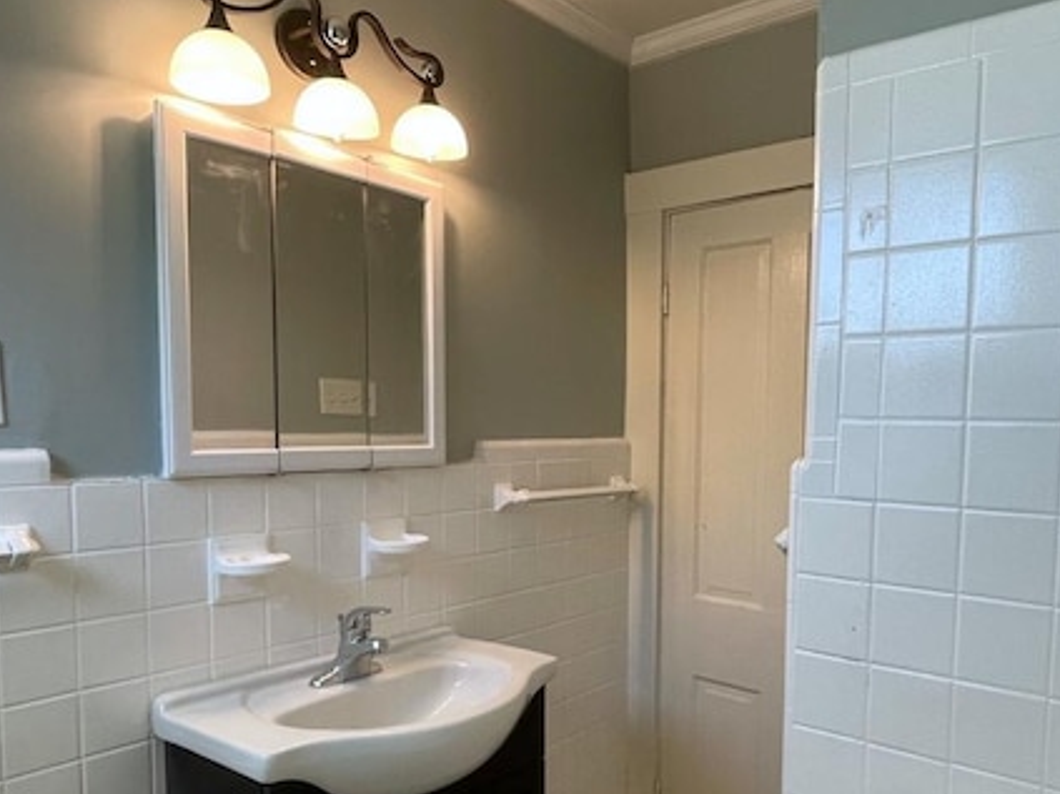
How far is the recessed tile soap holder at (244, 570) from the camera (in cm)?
147.6
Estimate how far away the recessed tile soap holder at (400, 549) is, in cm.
174.7
